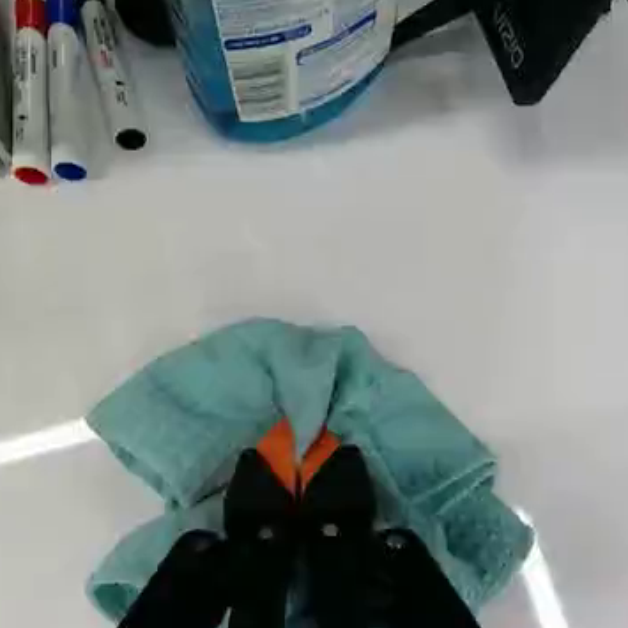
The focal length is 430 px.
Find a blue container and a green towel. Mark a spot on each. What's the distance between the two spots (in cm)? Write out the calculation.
Blue container: pixel (282, 4), depth ≈ 16.6 cm
Green towel: pixel (204, 402), depth ≈ 18.2 cm
Difference in the image plane ≈ 16.2 cm
Depth difference = 18.2 - 16.6 = 1.6 cm
Straight-line distance = √(difference in the image plane² + depth difference²) = √(16.2² + 1.6²) = 16.3 cm
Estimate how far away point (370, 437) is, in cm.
18.0
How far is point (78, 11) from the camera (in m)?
0.250
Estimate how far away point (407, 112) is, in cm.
24.9
